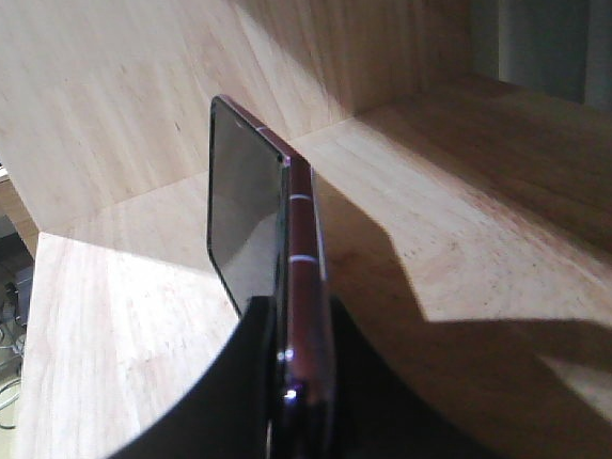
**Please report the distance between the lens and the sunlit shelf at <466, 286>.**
23.7 centimetres.

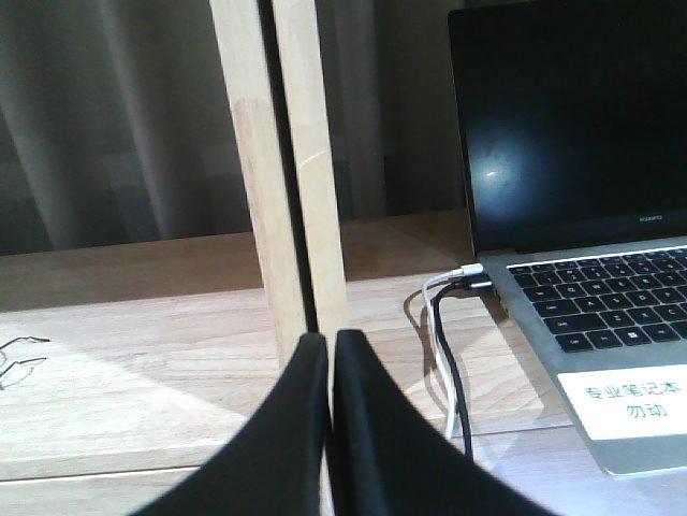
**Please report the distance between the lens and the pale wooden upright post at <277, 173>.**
23.1 centimetres.

